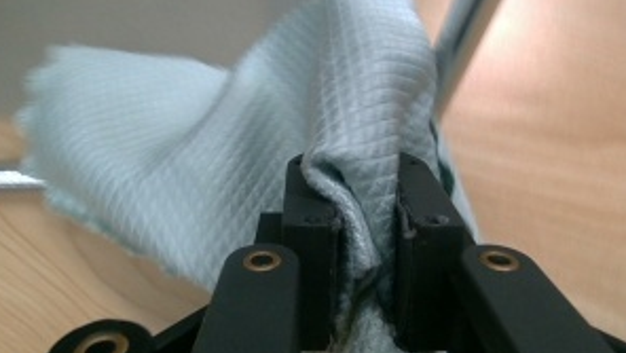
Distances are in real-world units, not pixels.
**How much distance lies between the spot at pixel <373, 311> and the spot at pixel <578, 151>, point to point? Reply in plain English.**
The distance separating the spot at pixel <373, 311> and the spot at pixel <578, 151> is roughly 12.8 cm.

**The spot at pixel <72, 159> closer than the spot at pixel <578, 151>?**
yes

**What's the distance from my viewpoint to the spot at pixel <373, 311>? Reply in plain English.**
The spot at pixel <373, 311> sits 8.4 cm from the camera.

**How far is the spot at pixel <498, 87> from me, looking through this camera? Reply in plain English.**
The camera is separated from the spot at pixel <498, 87> by 18.2 cm.

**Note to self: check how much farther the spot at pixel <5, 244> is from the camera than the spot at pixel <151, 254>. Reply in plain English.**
The range offset of the spot at pixel <5, 244> beyond the spot at pixel <151, 254> is 2.9 cm.

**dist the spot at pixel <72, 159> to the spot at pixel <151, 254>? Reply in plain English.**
Measured point to point, the spot at pixel <72, 159> and the spot at pixel <151, 254> are 3.1 cm apart.

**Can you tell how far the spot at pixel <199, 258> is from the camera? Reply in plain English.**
Looking through the camera, the spot at pixel <199, 258> is about 9.5 cm away.

